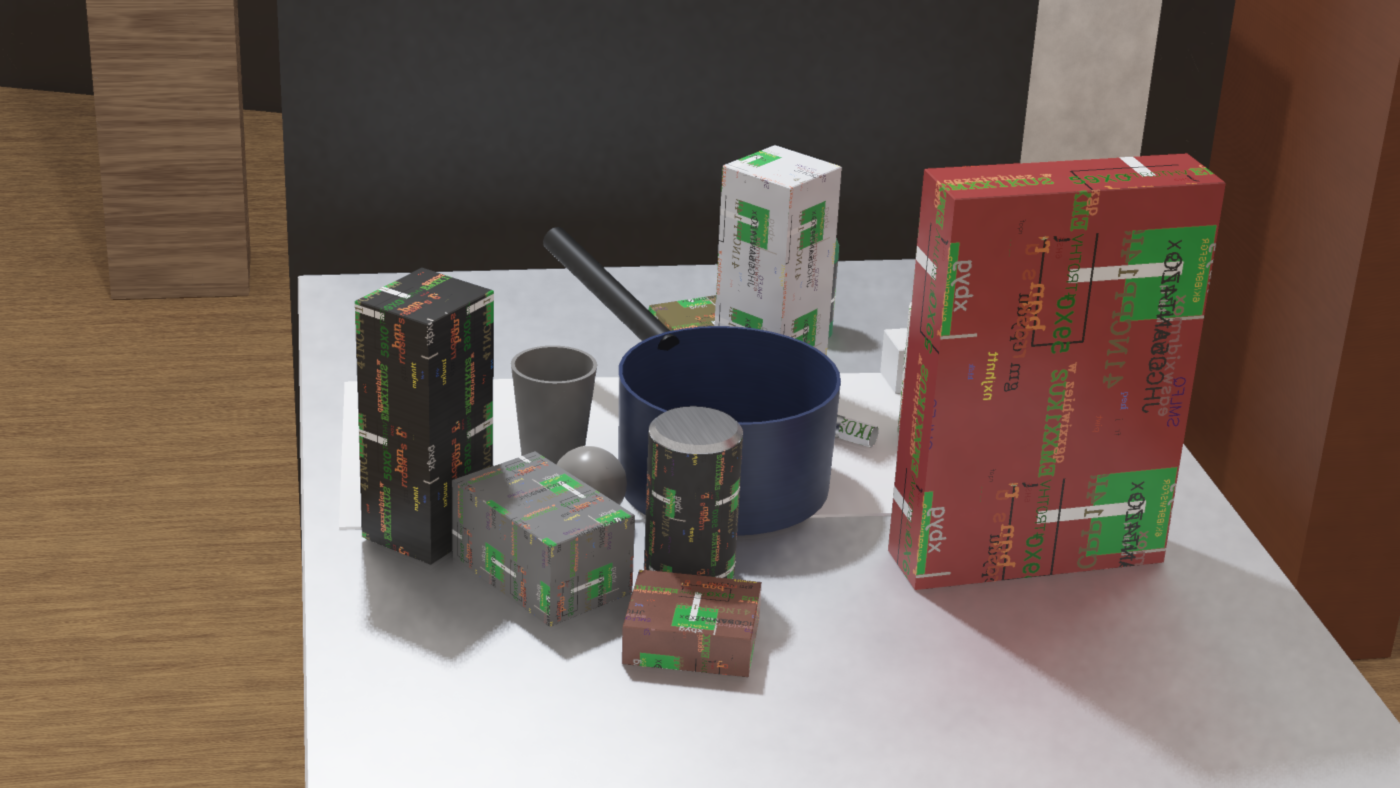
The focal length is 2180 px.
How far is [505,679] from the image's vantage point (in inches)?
57.01

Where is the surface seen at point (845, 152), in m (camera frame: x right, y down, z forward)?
(0.146, -0.243, 2.186)

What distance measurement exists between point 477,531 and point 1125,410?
46.9cm

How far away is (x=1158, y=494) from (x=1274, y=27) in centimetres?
148.0

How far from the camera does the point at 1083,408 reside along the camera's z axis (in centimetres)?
153.9

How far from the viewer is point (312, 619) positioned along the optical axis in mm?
1503

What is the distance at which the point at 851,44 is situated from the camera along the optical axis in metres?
2.135

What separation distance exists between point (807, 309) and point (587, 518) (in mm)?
356

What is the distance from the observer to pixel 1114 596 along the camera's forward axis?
5.173 ft

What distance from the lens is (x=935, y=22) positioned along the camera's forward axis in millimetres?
2140

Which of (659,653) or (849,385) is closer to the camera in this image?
(659,653)

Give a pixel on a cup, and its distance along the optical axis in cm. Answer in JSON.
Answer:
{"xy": [553, 399], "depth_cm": 164.1}

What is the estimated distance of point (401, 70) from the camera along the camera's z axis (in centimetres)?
207.0

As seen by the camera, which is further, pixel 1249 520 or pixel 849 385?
pixel 1249 520

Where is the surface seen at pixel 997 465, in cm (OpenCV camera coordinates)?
(21.1, 5.1, 154.1)

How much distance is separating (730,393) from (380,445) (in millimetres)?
326

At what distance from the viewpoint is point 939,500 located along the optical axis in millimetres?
1541

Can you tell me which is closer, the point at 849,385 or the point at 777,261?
the point at 777,261
